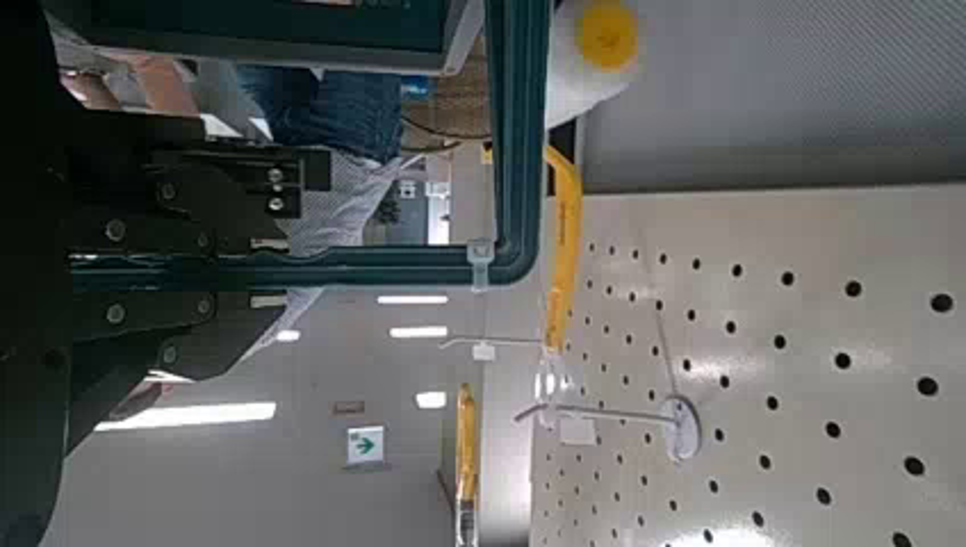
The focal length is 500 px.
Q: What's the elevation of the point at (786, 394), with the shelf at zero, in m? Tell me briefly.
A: Its height is 0.034 m.
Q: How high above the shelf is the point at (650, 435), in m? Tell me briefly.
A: Its height is 0.034 m.
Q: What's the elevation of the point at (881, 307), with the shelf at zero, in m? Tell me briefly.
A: It's 0.031 m up.
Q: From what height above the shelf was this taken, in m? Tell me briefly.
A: It's 0.221 m up.
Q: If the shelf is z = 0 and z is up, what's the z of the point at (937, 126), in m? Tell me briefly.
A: It's 0.000 m up.
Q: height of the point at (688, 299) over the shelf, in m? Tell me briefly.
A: It's 0.035 m up.
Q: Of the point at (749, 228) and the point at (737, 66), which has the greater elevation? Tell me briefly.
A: The point at (749, 228) is higher.
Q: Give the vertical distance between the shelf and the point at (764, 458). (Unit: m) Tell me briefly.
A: Its height is 0.034 m.
